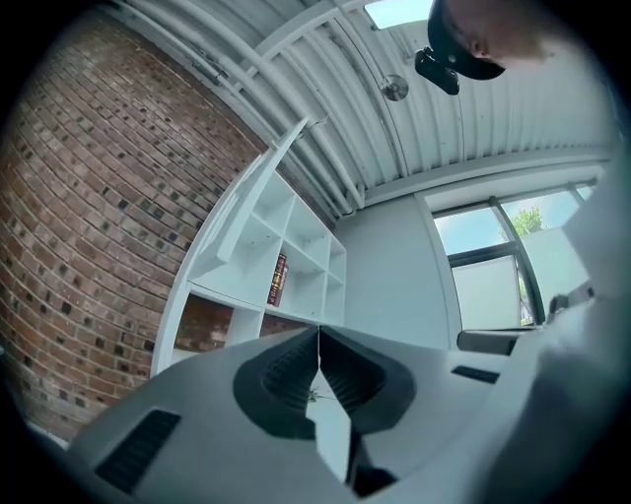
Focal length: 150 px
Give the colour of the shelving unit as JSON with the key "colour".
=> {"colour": "white"}
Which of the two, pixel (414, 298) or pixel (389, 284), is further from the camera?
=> It's pixel (389, 284).
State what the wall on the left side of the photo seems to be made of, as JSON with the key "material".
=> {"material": "brick"}
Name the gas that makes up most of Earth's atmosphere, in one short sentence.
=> Nitrogen makes up most of Earth's atmosphere.
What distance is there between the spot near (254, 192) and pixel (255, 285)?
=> They're about 18.9 inches apart.
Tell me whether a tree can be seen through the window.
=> Yes, part of a green tree is visible through the window.
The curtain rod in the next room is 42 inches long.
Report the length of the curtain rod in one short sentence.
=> The curtain rod is 42 inches long.
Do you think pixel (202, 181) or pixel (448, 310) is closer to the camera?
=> Pixel (202, 181) is the nearer one.
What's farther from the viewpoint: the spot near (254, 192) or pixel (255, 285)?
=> That's pixel (255, 285).
